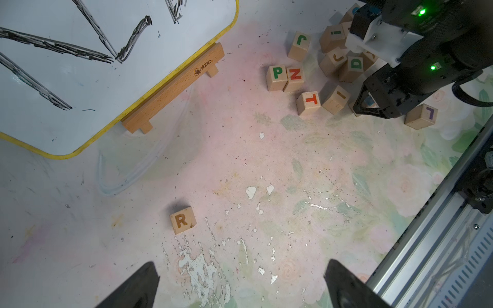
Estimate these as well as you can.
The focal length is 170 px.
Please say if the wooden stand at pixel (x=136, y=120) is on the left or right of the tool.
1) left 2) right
1
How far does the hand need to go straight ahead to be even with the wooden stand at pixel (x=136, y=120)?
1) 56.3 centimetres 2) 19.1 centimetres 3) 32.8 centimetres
2
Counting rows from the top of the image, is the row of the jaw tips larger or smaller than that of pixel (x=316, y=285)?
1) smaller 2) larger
1
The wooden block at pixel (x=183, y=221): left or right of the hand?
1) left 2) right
1
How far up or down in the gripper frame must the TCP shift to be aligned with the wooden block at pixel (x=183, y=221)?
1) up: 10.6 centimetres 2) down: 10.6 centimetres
2
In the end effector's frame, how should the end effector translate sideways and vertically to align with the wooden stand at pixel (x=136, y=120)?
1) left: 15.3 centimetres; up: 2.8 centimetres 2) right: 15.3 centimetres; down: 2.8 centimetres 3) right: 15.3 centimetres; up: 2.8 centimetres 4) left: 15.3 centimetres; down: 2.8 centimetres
1
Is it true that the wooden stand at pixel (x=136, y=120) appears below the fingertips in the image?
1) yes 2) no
2
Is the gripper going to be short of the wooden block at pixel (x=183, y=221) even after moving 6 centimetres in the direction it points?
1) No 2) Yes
2
